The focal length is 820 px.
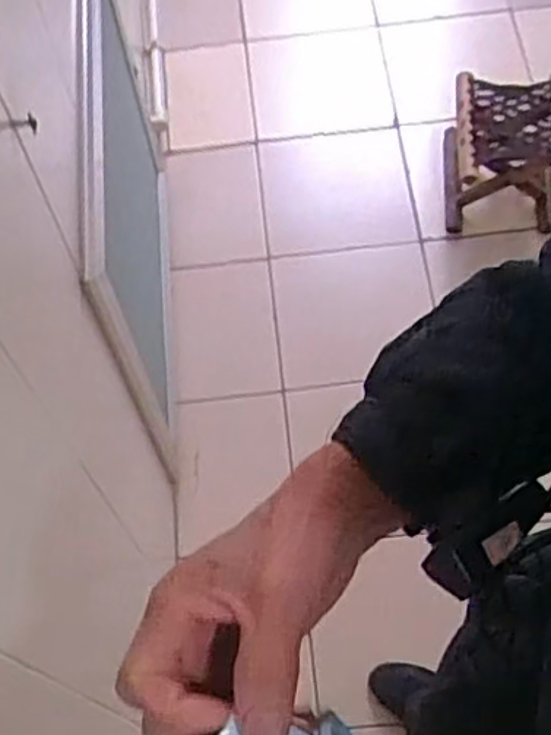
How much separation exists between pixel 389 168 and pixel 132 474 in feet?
3.083

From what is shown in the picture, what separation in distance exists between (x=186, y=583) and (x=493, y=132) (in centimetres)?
159.9

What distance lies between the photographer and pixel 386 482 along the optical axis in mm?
416

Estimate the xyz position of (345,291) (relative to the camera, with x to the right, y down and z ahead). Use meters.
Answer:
(0.155, -0.161, 1.856)

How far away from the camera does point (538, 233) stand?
1.807 metres

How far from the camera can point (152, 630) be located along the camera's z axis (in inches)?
12.66

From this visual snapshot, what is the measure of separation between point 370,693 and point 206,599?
113.9 centimetres

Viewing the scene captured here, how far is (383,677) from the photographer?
4.451ft

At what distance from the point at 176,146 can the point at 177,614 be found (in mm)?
1768

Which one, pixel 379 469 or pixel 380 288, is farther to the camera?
pixel 380 288

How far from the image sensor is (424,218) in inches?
73.00

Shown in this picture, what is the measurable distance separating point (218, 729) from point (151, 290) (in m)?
1.816

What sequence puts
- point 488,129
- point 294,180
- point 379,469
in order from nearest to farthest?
1. point 379,469
2. point 488,129
3. point 294,180

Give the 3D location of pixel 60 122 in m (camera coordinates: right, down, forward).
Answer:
(-0.333, -0.374, 1.336)

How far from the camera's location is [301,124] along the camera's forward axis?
223.1 centimetres

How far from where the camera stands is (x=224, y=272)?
1.835 m

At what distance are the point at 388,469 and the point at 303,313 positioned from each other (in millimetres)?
1422

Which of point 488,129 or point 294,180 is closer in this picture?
point 488,129

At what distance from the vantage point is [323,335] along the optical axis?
1789mm

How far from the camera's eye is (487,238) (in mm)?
1831

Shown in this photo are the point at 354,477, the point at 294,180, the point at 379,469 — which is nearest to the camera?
the point at 354,477

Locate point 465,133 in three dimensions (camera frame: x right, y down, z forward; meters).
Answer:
(0.387, -0.467, 1.767)

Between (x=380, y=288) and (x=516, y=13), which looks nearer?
(x=380, y=288)
